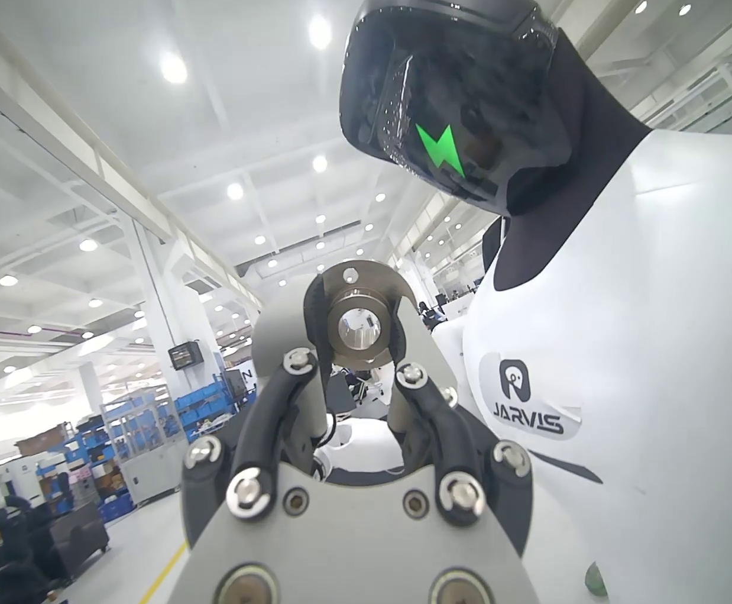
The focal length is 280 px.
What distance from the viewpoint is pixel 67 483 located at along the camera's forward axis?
10.105 ft

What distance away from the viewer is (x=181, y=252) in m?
5.161

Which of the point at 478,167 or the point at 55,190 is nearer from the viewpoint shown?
the point at 478,167

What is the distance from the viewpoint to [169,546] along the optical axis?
8.806 feet

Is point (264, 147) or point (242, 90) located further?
point (264, 147)

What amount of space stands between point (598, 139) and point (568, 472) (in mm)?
256

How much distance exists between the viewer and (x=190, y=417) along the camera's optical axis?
17.883 ft

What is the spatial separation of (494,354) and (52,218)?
259.05 inches

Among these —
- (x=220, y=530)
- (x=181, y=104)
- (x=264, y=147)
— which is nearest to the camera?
(x=220, y=530)

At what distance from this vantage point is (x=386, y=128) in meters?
0.263

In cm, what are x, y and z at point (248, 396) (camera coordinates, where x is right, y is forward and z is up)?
(-278.1, 653.7, -223.1)

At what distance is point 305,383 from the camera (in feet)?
0.276

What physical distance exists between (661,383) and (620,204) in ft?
0.389

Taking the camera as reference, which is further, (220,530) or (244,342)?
(244,342)

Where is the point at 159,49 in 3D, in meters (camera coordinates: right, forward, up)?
(-2.475, 3.079, 3.046)

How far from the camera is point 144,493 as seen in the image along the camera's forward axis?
4604 mm

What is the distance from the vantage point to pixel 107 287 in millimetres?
5521

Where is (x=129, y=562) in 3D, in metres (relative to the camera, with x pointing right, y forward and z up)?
(-2.518, 2.597, -2.786)

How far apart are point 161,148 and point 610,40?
731.2 cm

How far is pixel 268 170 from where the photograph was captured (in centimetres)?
531.1

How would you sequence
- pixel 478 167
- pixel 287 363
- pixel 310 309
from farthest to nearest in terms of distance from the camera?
pixel 478 167 → pixel 310 309 → pixel 287 363

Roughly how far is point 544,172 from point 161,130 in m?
5.426

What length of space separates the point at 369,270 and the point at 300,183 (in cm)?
648.1
